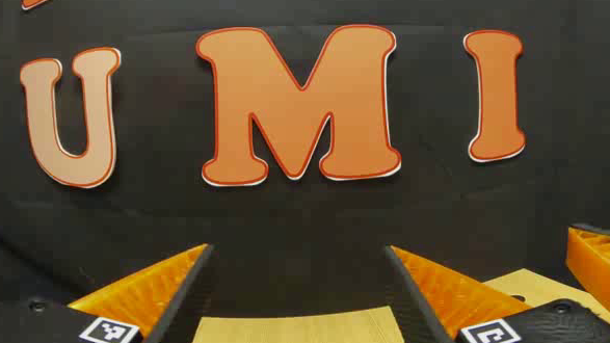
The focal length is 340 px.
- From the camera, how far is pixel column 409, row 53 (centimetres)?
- 57.5 cm
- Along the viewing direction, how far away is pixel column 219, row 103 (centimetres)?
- 56.7 cm
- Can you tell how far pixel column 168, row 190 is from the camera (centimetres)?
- 60.3 cm
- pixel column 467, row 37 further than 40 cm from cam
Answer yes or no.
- yes
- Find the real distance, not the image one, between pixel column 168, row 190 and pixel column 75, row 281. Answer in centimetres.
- 41.7 cm
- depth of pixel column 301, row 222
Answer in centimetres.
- 63.6 cm
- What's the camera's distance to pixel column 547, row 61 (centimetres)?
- 59.3 cm
